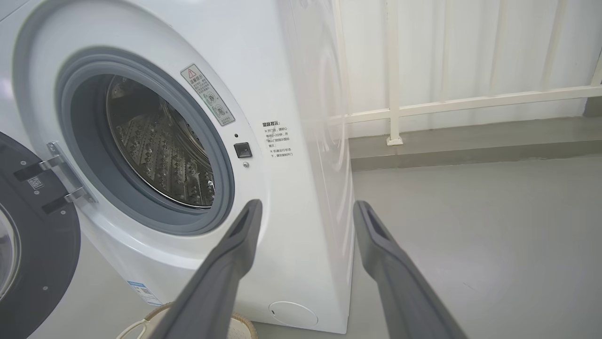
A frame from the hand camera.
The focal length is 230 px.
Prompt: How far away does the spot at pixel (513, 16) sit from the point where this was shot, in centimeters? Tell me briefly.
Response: 75.5 centimetres.

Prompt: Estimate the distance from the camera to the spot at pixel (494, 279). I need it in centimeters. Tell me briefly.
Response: The spot at pixel (494, 279) sits about 51.5 centimetres away.

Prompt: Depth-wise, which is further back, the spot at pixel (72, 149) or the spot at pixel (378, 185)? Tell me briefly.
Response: Farther: the spot at pixel (378, 185)

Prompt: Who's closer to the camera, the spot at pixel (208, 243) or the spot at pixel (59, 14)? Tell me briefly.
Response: Going with the spot at pixel (59, 14).

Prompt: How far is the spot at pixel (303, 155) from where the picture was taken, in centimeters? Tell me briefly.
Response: I'd say 27.6 centimetres.

